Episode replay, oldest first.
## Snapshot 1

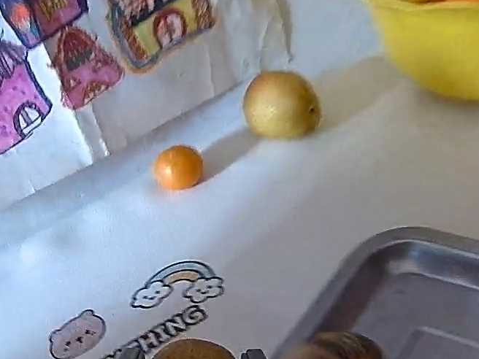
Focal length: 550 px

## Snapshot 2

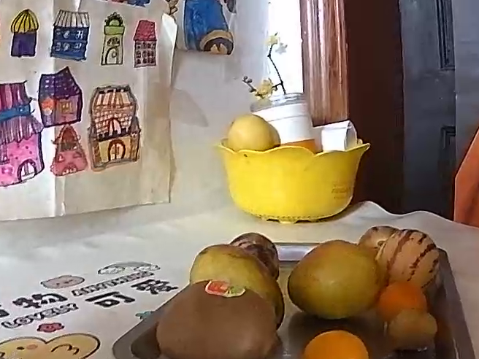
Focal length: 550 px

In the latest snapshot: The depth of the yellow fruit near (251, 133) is 65.6 centimetres.
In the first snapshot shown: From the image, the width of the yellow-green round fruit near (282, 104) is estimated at 5.8 centimetres.
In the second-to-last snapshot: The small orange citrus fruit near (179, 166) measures 3.7 centimetres across.
